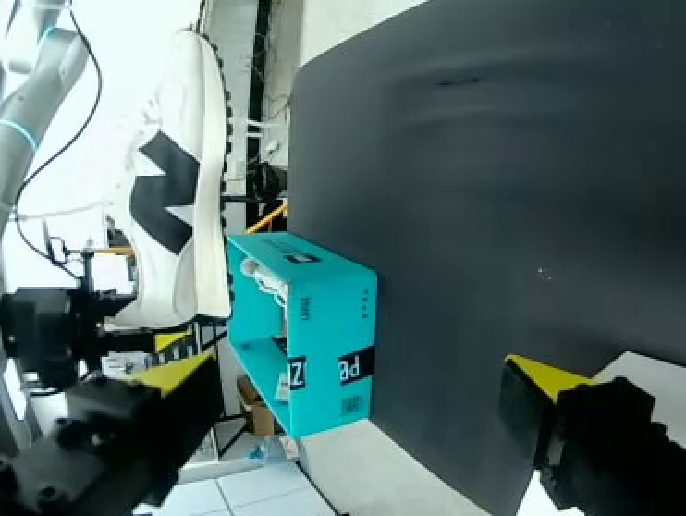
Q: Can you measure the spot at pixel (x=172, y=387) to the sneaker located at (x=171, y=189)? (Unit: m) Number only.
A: 0.273
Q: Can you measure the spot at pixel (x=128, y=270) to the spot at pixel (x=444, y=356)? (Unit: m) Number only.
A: 2.992
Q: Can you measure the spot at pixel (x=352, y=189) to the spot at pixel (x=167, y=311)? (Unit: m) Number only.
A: 0.422
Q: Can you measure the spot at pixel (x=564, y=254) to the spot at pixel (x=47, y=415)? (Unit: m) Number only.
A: 4.397
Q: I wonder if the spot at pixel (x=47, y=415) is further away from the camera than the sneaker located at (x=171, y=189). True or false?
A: True
